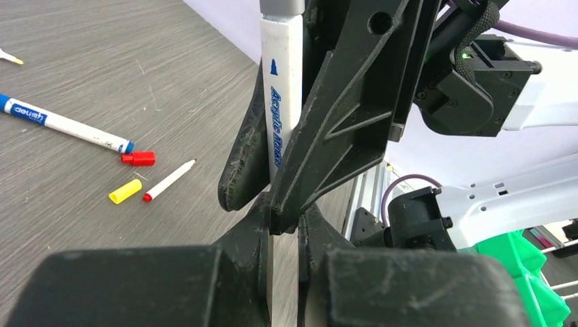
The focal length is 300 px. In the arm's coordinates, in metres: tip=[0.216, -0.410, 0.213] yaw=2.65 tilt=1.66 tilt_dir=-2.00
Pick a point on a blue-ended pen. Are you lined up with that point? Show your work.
Blue-ended pen: at (17, 108)
Where the gripper would land, going straight down: (283, 200)
Error right in the picture ≈ -0.195 m
Error up in the picture ≈ 0.140 m
Picture right, in the arm's axes = (cos(yaw), sin(yaw)) = (cos(2.65), sin(2.65)) = (-0.882, 0.472)
Picture up, in the arm's axes = (-sin(yaw), cos(yaw)) = (-0.472, -0.882)
Move = error right · picture right + error up · picture up = -0.195 · (-0.882, 0.472) + 0.140 · (-0.472, -0.882) = (0.106, -0.216) m
New position = tip + move = (0.216, -0.410) + (0.106, -0.216) = (0.322, -0.626) m
Distance to move = √(0.106² + (-0.216)²) = 0.241 m
Lined up (within 0.02 m)? 0.241 ≥ 0.02, so no
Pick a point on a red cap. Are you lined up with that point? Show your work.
Red cap: at (139, 158)
Where the gripper would land, going straight down: (283, 200)
Error right in the picture ≈ -0.082 m
Error up in the picture ≈ 0.141 m
Picture right, in the arm's axes = (cos(yaw), sin(yaw)) = (cos(2.65), sin(2.65)) = (-0.882, 0.472)
Picture up, in the arm's axes = (-sin(yaw), cos(yaw)) = (-0.472, -0.882)
Move = error right · picture right + error up · picture up = -0.082 · (-0.882, 0.472) + 0.141 · (-0.472, -0.882) = (0.006, -0.163) m
New position = tip + move = (0.216, -0.410) + (0.006, -0.163) = (0.222, -0.573) m
Distance to move = √(0.006² + (-0.163)²) = 0.163 m
Lined up (within 0.02 m)? 0.163 ≥ 0.02, so no
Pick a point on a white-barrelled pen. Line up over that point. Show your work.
White-barrelled pen: at (161, 187)
Where the gripper would land, going straight down: (283, 200)
Error right in the picture ≈ -0.049 m
Error up in the picture ≈ 0.120 m
Picture right, in the arm's axes = (cos(yaw), sin(yaw)) = (cos(2.65), sin(2.65)) = (-0.882, 0.472)
Picture up, in the arm's axes = (-sin(yaw), cos(yaw)) = (-0.472, -0.882)
Move = error right · picture right + error up · picture up = -0.049 · (-0.882, 0.472) + 0.120 · (-0.472, -0.882) = (-0.013, -0.129) m
New position = tip + move = (0.216, -0.410) + (-0.013, -0.129) = (0.203, -0.539) m
Distance to move = √((-0.013)² + (-0.129)²) = 0.130 m
Lined up before the move (within 0.02 m)? 0.130 ≥ 0.02, so no
